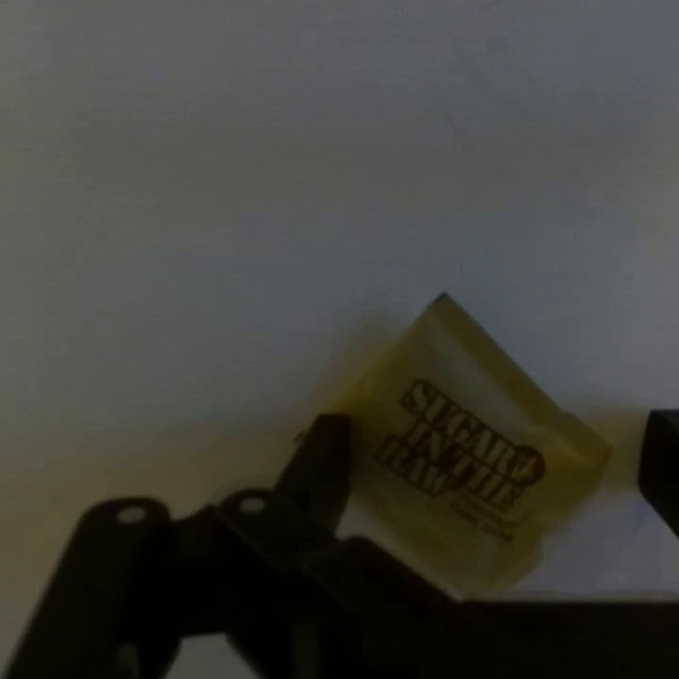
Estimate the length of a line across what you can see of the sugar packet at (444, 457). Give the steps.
Physical size ≈ 5.2 cm
Edge pixels: (360, 380), (541, 545)
Apparent size = √((541 - 360)² + (545 - 380)²) = 245 px
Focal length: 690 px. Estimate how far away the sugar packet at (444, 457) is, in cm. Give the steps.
Distance = focal length × physical size / apparent size = 690 × 5.2 / 245 = 14.6 cm
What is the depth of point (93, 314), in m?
0.155
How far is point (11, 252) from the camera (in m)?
0.151
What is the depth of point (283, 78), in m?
0.145
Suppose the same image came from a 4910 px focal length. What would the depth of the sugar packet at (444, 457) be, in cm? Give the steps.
Distance = focal length × physical size / apparent size = 4910 × 5.2 / 245 = 104.2 cm
